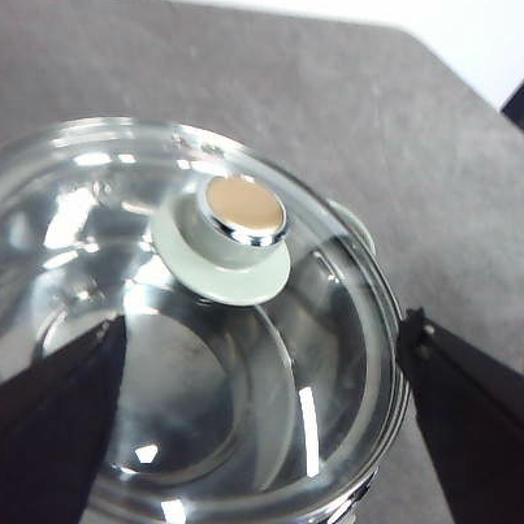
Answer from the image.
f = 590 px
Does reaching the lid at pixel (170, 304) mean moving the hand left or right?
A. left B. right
A
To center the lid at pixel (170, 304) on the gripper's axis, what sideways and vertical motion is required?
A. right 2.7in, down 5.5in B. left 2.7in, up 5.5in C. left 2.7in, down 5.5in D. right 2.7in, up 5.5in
C
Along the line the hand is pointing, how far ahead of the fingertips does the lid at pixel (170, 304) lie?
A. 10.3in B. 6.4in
A
